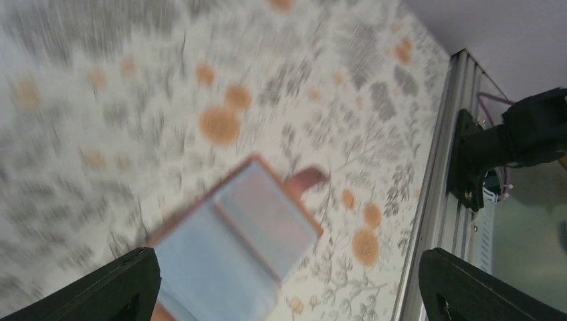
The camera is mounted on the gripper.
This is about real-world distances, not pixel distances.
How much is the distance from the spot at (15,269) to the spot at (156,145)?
11.6 centimetres.
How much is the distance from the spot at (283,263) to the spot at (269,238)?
2.5 centimetres.
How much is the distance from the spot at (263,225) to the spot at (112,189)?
12.5 centimetres.
